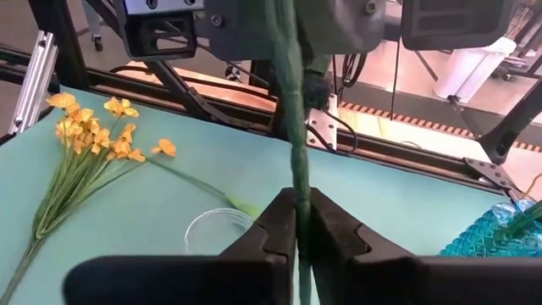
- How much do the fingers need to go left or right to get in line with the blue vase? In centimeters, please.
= right 19.9
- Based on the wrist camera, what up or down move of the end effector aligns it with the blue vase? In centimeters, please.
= down 12.1
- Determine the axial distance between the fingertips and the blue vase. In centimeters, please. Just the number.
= 12.8
